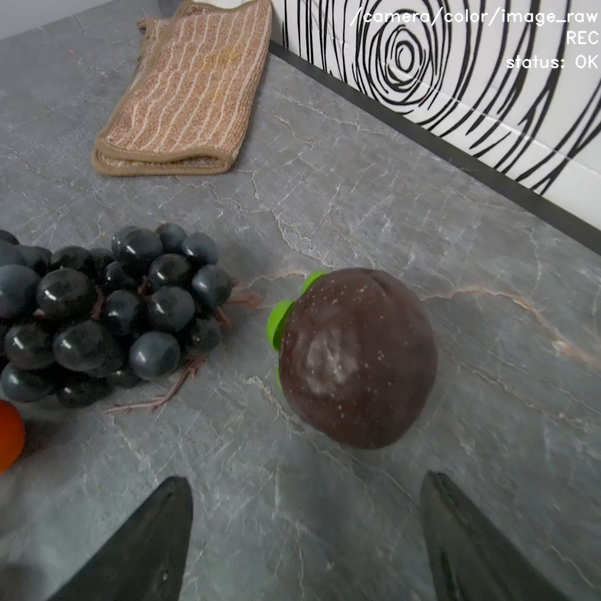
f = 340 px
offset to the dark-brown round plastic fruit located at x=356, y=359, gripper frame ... right 0.017 m, up 0.024 m, forward 0.023 m
